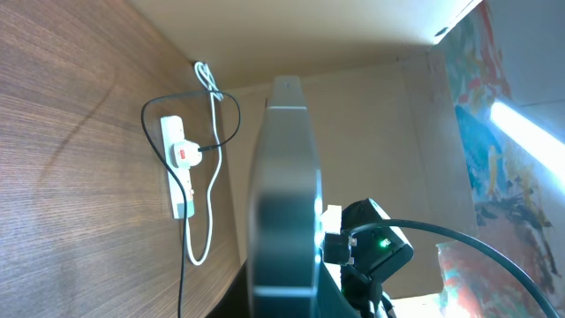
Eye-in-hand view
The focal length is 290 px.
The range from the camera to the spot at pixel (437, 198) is 90.3 cm.
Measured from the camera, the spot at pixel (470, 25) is 235.6 cm away.
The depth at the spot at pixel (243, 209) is 96.9 cm.
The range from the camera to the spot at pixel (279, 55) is 80.0 cm.
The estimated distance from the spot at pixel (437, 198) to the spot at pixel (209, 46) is 80.6 cm.
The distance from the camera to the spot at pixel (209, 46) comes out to 70.1 cm.
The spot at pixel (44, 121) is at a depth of 30.0 cm.
